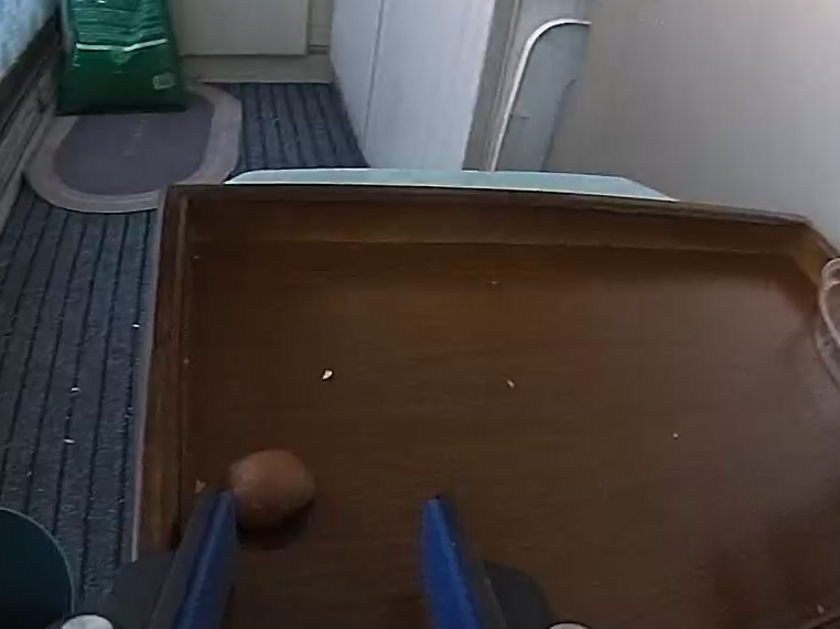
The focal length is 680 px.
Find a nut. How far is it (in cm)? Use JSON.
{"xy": [270, 487], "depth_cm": 13.9}
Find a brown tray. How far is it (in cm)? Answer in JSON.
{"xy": [604, 380], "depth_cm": 18.0}
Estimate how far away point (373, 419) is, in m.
0.164
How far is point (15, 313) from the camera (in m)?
0.821
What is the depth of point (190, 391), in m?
0.166
